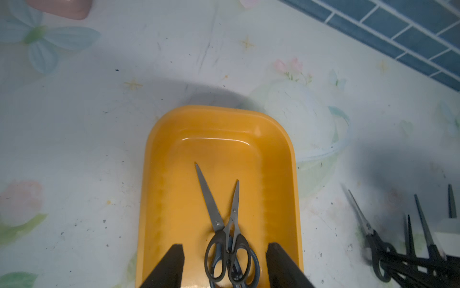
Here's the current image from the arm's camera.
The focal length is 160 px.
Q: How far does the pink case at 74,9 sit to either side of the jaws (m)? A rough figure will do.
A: Left 0.19 meters.
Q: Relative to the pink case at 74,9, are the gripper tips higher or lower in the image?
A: Lower.
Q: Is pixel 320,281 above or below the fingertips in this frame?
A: Below.
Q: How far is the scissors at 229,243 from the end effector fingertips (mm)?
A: 125 millimeters.
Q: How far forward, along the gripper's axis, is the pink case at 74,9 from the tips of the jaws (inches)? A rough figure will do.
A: 8 inches.
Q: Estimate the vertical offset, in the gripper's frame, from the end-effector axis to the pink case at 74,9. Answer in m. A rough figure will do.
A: Up 0.15 meters.
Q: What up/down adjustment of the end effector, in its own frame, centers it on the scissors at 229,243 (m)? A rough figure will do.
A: Down 0.10 meters.
